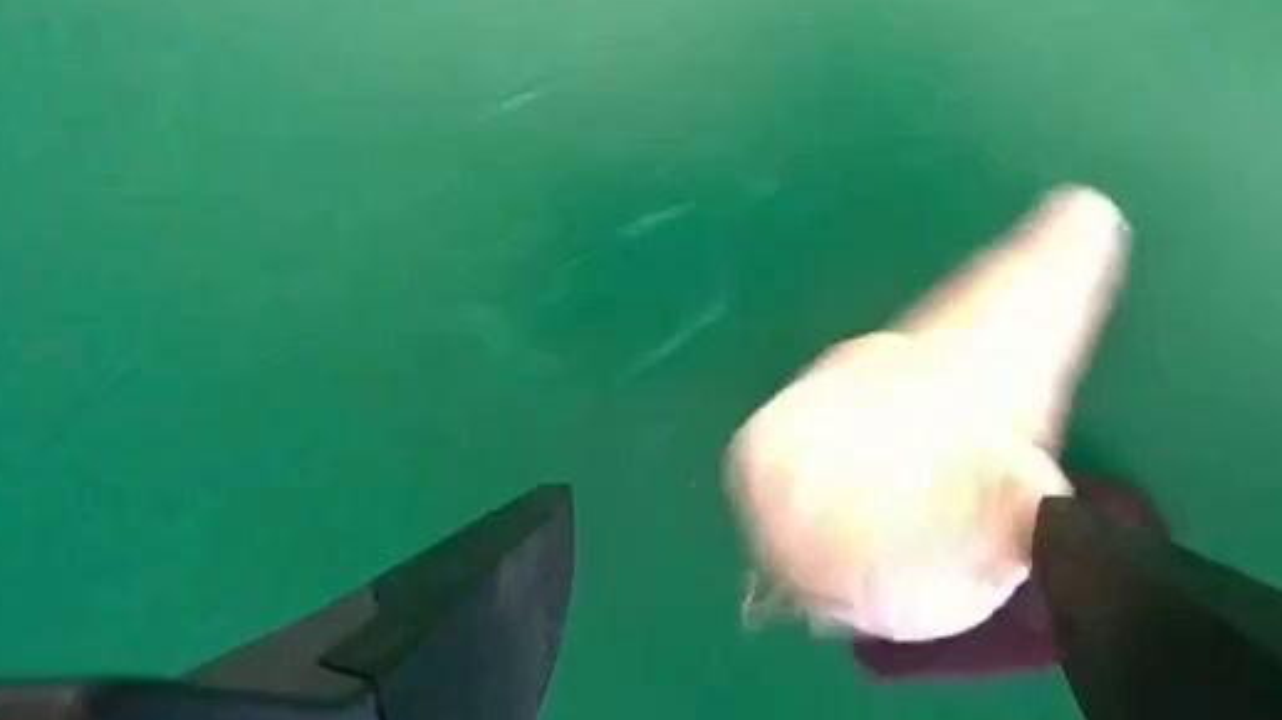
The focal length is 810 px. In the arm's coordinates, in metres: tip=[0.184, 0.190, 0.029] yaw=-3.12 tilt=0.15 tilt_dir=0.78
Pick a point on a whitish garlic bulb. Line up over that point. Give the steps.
Whitish garlic bulb: at (914, 483)
Going straight down, the gripper lands at: (817, 517)
Error right in the image: about 0.012 m
Error up in the image: about 0.005 m
Image right, in the arm's axes = (cos(yaw), sin(yaw)) = (cos(-3.12), sin(-3.12)) = (-1.000, -0.022)
Image up, in the arm's axes = (-sin(yaw), cos(yaw)) = (0.022, -1.000)
Move = error right * image right + error up * image up = 0.012 * (-1.000, -0.022) + 0.005 * (0.022, -1.000) = (-0.012, -0.005) m
Goal = tip + move = (0.184, 0.190) + (-0.012, -0.005) = (0.172, 0.185) m
Distance to move = sqrt((-0.012)^2 + (-0.005)^2) = 0.013 m
Lined up to begin with (within 0.02 m)? 0.013 < 0.02, so yes
